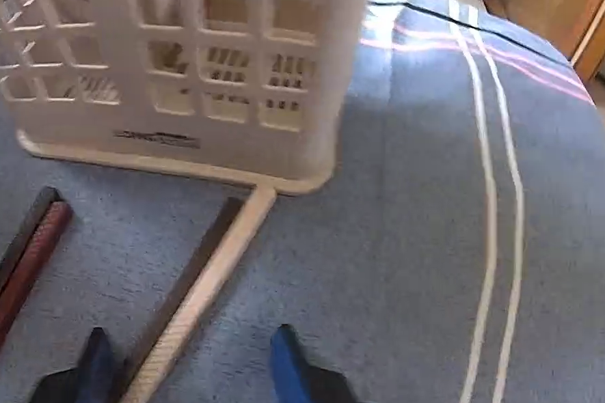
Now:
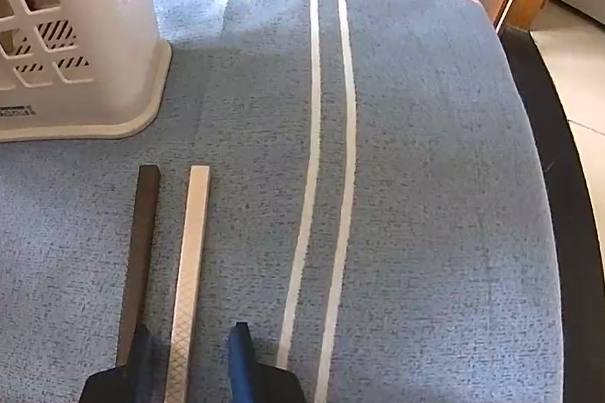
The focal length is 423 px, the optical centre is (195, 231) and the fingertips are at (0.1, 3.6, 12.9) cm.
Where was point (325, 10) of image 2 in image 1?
[487, 96]
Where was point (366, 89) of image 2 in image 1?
[529, 188]
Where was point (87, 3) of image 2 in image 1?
[344, 48]
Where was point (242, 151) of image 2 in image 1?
[424, 233]
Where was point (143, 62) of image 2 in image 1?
[334, 117]
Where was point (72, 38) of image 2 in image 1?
[299, 79]
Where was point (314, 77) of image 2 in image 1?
[486, 167]
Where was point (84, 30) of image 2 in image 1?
[325, 76]
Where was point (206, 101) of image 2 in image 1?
[386, 172]
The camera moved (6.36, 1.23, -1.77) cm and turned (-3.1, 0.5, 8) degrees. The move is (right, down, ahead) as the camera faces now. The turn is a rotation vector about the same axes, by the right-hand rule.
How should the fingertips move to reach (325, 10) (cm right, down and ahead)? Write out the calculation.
Match in image 1: (487, 96)
Lens distortion: too large to triangulate
Depth ~ 17.3 cm
Right of the camera ~ 6.1 cm
Down from the camera ~ -10.4 cm
Offset = (right, down, depth) - fingertips = (6.1, -10.4, 17.3) - (0.1, 3.6, 12.9) = (6.0, -14.0, 4.4) cm
Between the fingers? no
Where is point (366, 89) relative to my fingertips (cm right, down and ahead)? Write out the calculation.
Match in image 1: (529, 188)
Lens distortion: too large to triangulate
Depth ~ 15.2 cm
Right of the camera ~ 6.8 cm
Down from the camera ~ -5.7 cm
Offset = (right, down, depth) - fingertips = (6.8, -5.7, 15.2) - (0.1, 3.6, 12.9) = (6.7, -9.3, 2.3) cm
Between the fingers? no
